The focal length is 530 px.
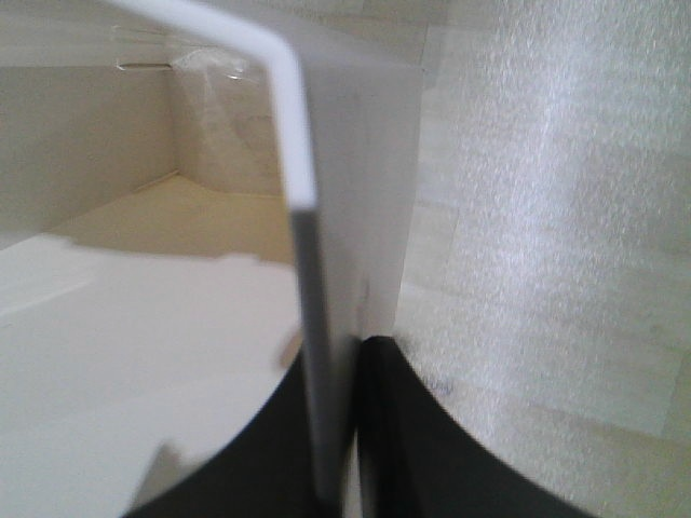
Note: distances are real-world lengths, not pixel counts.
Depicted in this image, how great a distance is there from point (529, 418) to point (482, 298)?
184mm

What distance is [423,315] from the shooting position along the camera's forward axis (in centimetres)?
82.3

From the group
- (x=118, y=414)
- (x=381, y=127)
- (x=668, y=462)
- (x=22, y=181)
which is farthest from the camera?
(x=668, y=462)

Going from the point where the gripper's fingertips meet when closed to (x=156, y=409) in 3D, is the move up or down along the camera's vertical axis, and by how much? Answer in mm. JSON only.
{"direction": "down", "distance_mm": 47}

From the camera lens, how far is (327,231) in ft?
0.25

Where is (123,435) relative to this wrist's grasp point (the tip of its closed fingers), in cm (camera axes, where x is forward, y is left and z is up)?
(13.2, 10.5, -6.1)

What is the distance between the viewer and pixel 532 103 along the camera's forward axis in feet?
2.54

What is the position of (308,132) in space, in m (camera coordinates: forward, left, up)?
(0.066, 0.005, 0.014)

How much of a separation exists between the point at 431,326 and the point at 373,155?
0.73m

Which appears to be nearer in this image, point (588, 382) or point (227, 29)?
point (227, 29)

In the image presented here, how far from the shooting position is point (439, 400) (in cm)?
81.0

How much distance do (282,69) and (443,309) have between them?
0.78 meters

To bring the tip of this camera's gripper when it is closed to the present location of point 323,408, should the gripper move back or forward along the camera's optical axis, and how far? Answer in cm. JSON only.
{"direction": "back", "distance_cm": 3.5}

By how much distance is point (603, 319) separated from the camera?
0.76 metres

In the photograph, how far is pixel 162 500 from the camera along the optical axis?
2.78 inches

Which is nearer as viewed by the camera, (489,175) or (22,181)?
(22,181)

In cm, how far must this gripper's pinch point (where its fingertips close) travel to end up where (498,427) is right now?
74.9

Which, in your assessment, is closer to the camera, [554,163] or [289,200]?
[289,200]

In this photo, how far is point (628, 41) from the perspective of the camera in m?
0.74

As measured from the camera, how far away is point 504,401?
0.79 meters

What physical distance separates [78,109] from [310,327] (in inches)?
15.99

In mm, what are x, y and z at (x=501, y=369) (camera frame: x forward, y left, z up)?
(792, -227, -190)

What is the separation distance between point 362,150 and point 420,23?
77.5cm

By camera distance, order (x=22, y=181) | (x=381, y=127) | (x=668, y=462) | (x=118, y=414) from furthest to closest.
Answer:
(x=668, y=462), (x=22, y=181), (x=118, y=414), (x=381, y=127)

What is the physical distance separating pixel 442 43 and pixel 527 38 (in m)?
0.12

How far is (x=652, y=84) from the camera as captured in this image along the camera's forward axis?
732mm

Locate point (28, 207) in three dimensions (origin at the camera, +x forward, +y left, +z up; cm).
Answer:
(40.1, 23.7, 2.5)
